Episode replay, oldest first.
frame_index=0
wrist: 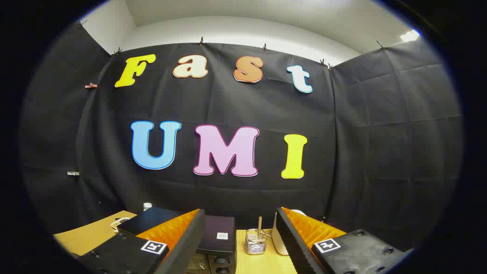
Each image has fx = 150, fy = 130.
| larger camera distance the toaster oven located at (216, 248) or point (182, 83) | point (182, 83) |
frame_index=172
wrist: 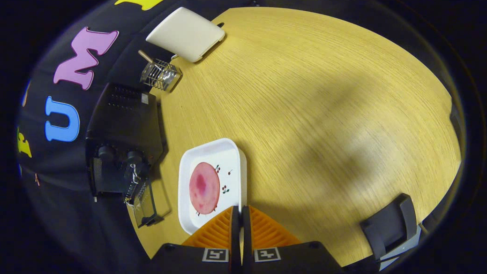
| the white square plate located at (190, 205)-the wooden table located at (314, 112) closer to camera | the wooden table |
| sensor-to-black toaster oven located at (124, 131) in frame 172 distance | 24.4 centimetres |
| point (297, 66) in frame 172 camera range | 17.2 centimetres |
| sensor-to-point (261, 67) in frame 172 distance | 20.6 centimetres |
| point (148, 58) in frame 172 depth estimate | 34.1 centimetres |
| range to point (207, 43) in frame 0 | 96.7 centimetres |
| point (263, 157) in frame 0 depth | 87.1 centimetres |
